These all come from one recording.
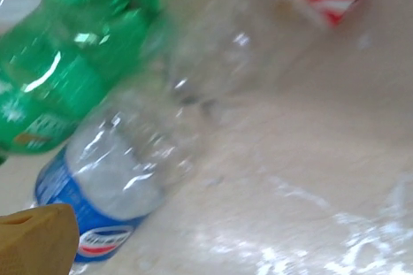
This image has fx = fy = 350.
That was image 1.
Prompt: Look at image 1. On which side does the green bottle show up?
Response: Left

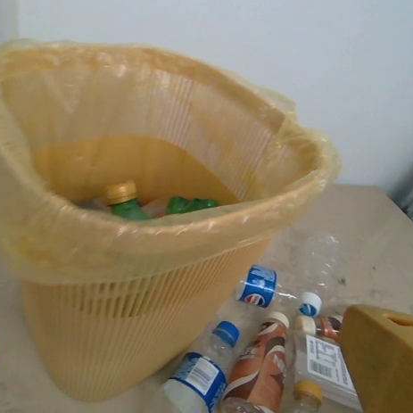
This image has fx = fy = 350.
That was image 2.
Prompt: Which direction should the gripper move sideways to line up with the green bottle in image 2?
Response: Left

